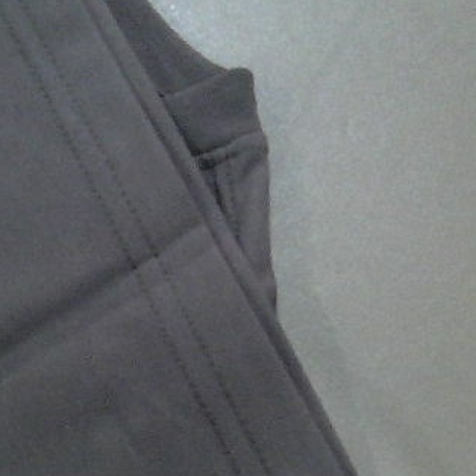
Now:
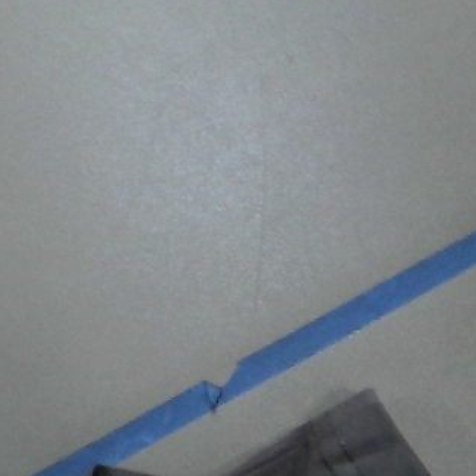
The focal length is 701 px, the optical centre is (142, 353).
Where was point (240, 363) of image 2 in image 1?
out of view
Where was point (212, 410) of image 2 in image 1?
out of view
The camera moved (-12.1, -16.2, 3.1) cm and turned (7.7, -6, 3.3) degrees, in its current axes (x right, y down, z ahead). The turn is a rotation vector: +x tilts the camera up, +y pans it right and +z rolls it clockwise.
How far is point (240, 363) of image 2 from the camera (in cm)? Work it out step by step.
In image 1: out of view, so can't triangulate
Depth ≈ 22.6 cm
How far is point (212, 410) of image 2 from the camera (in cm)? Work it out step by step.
In image 1: out of view, so can't triangulate
Depth ≈ 22.2 cm
